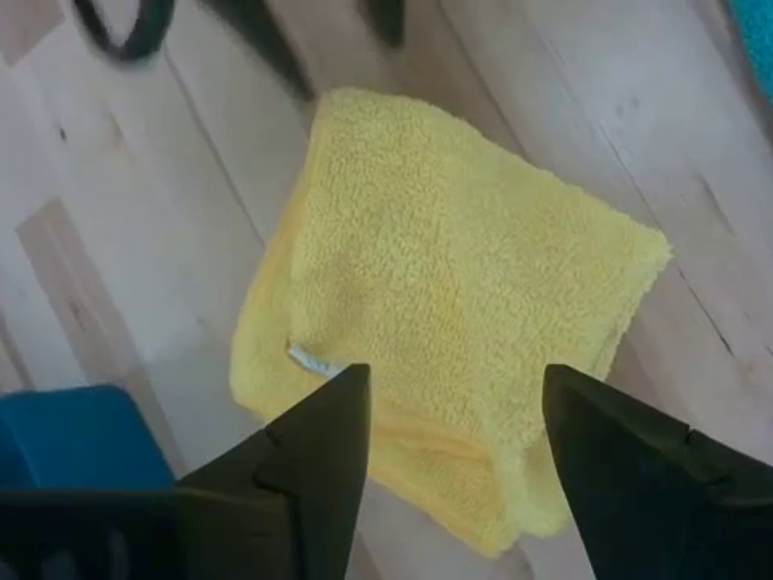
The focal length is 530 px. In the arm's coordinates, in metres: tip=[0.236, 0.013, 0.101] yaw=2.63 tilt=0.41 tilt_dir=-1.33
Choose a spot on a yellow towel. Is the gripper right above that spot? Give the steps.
Yellow towel: pixel (454, 273)
Spot straight below the gripper: (508, 325)
Gap right in the picture ≈ -0.023 m
Gap up in the picture ≈ 0.020 m
Picture right, in the arm's axes = (cos(yaw), sin(yaw)) = (cos(2.63), sin(2.63)) = (-0.872, 0.490)
Picture up, in the arm's axes = (-sin(yaw), cos(yaw)) = (-0.490, -0.872)
Move = gap right · picture right + gap up · picture up = -0.023 · (-0.872, 0.490) + 0.020 · (-0.490, -0.872) = (0.010, -0.029) m
Target = tip + move = (0.236, 0.013) + (0.010, -0.029) = (0.246, -0.016) m
Length of the move = √(0.010² + (-0.029)²) = 0.031 m
Lined up (within 0.02 m)? 0.031 ≥ 0.02, so no
